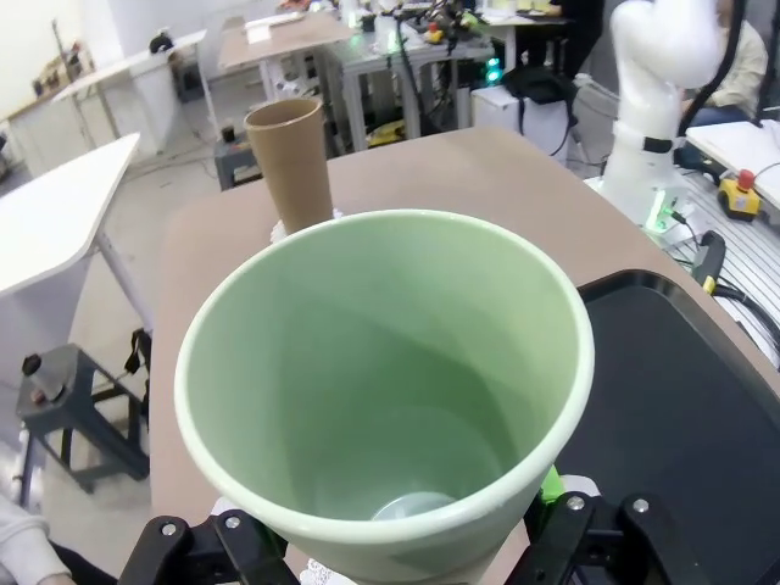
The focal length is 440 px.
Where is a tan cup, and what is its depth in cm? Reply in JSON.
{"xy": [285, 137], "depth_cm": 42.6}
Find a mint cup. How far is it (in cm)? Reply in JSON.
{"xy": [385, 374], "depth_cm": 14.6}
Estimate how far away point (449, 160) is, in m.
0.645
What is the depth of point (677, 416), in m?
0.310
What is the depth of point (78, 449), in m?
1.282
